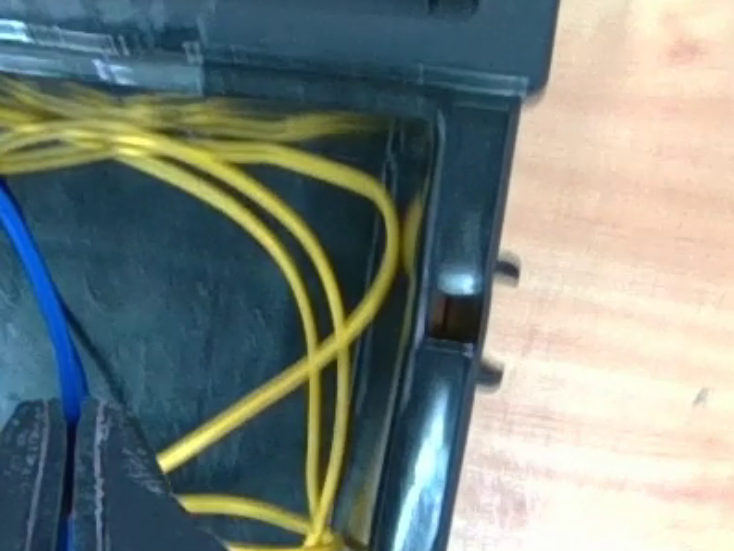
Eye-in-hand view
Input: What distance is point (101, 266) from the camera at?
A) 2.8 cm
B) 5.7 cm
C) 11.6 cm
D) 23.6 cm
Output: D) 23.6 cm
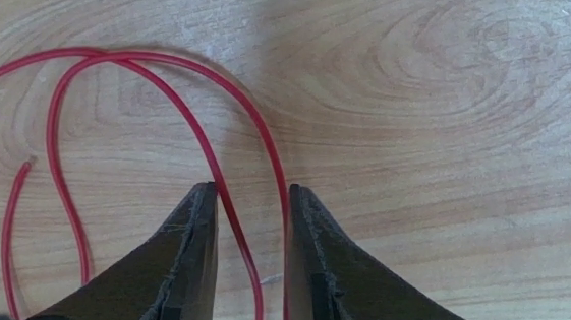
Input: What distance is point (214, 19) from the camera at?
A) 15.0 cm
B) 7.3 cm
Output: A) 15.0 cm
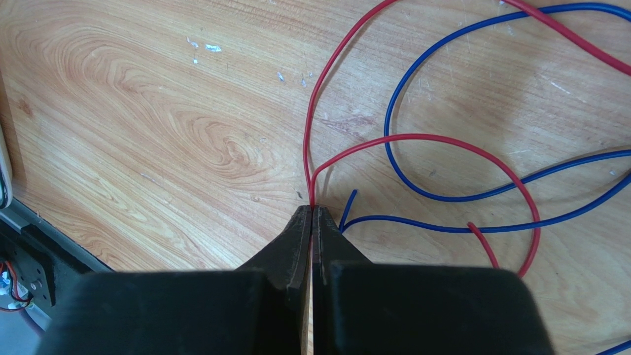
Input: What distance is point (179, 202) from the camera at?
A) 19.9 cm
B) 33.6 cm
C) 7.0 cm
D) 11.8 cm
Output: A) 19.9 cm
